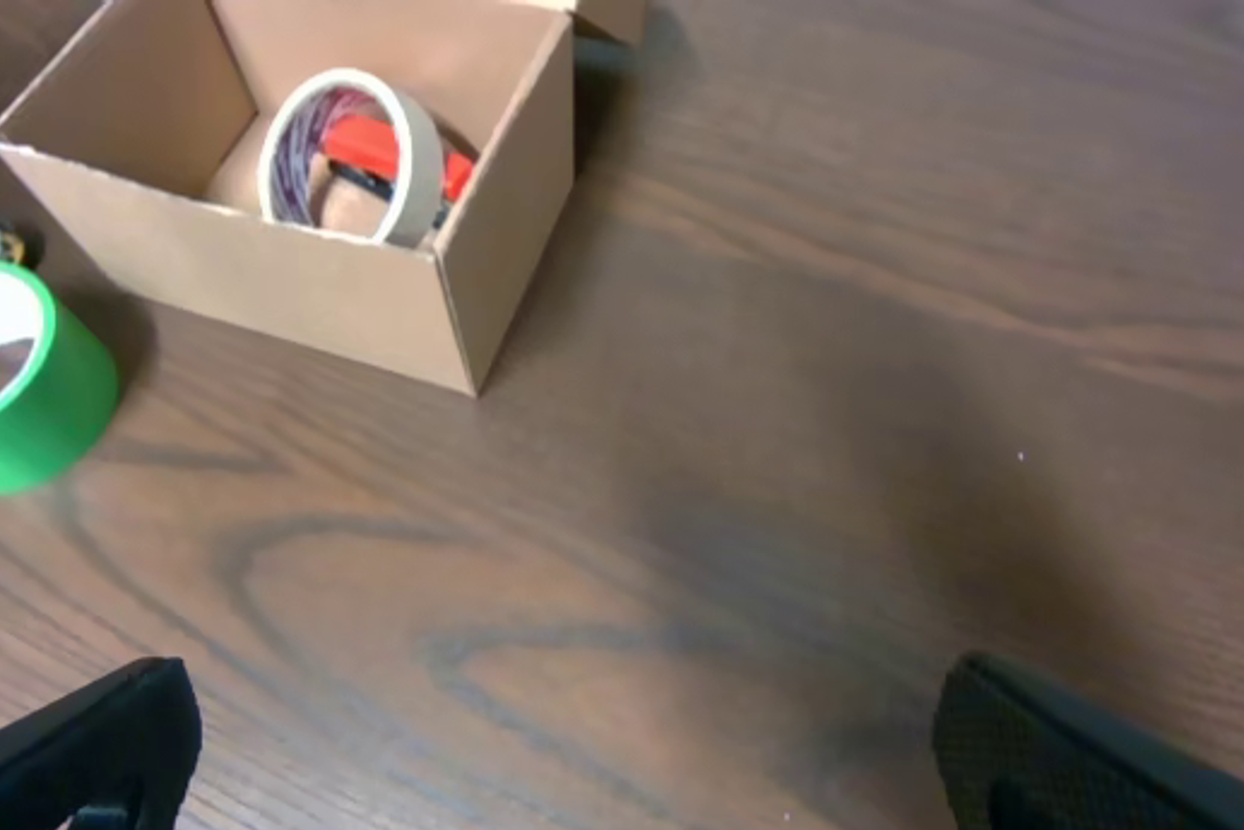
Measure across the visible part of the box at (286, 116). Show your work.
Physical span ≈ 21.7 cm
Opposite edges: (63, 50), (563, 199)
Span in the image = √((563 − 63)² + (199 − 50)²) = 522 px
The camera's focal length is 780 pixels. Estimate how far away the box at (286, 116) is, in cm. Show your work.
Depth = focal length × physical span / span in the image = 780 × 21.7 / 522 = 32.4 cm
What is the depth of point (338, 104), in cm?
36.7
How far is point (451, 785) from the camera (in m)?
0.280
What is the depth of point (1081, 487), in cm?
32.2
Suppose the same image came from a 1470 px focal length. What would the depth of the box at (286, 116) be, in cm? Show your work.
Depth = focal length × physical span / span in the image = 1470 × 21.7 / 522 = 61.1 cm
